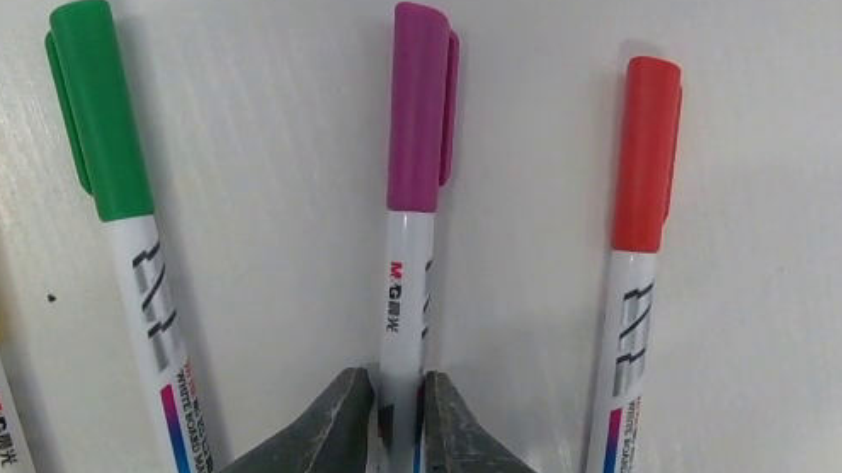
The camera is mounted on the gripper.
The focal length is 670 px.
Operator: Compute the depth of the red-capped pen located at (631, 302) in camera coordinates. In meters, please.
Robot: approx. 0.152 meters
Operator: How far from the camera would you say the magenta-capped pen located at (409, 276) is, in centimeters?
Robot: approx. 14.2 centimeters
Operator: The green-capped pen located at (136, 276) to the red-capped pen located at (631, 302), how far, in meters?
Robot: approx. 0.108 meters
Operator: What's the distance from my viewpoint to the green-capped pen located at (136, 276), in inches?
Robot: approx. 5.4 inches
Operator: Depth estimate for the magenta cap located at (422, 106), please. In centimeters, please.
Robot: approx. 13.7 centimeters
